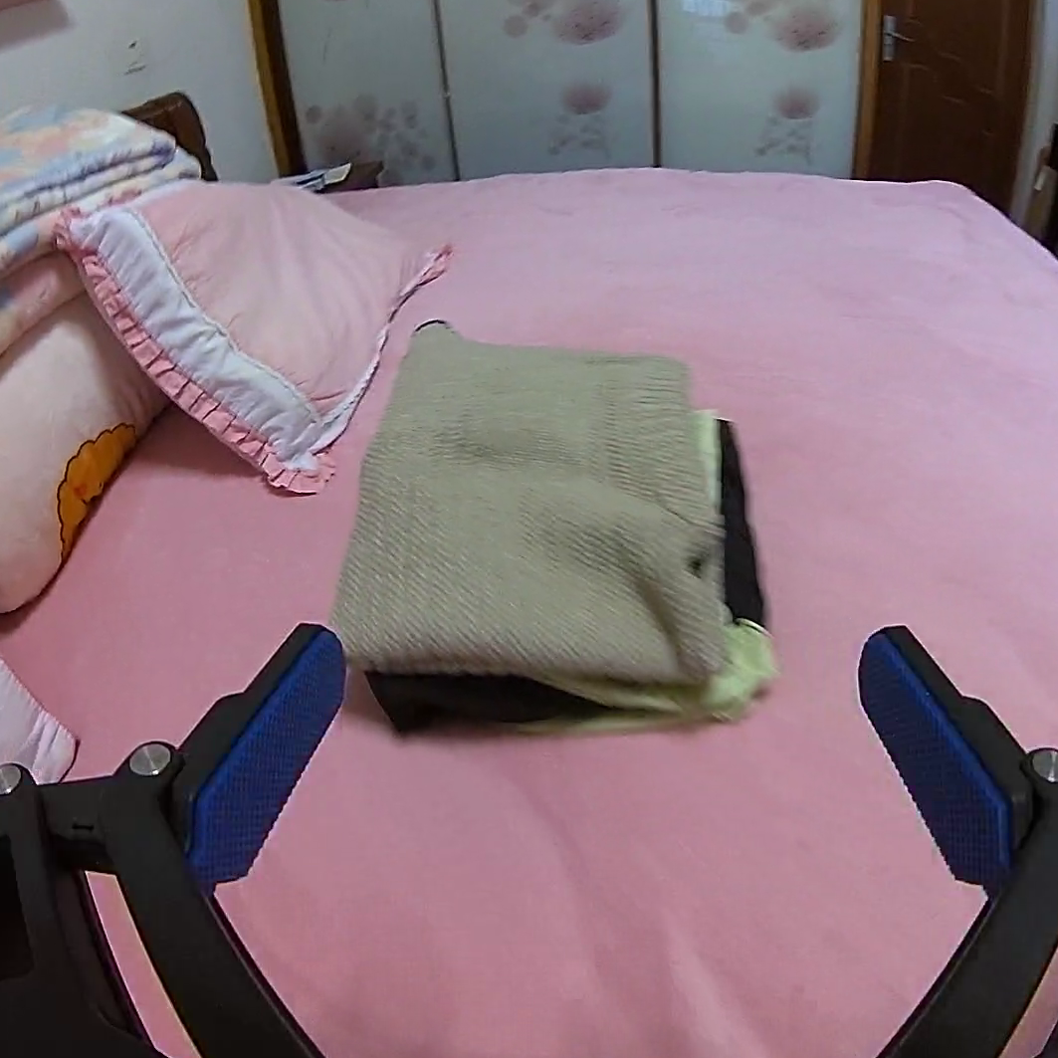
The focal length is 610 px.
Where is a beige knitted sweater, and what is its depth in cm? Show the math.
Position in the image: (538, 526)
Endpoints: (360, 496), (714, 510)
Size in pixels = √((714 − 360)² + (510 − 496)²) = 354 px
Physical size ≈ 22.3 cm
Depth = focal length × physical size / size in pixels = 610 × 22.3 / 354 = 38.4 cm
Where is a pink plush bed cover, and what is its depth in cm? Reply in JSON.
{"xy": [975, 462], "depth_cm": 50.9}
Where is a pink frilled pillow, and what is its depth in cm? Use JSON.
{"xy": [257, 301], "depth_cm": 61.6}
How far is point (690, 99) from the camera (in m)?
1.720
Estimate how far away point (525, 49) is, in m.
1.644
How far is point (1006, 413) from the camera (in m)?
0.561
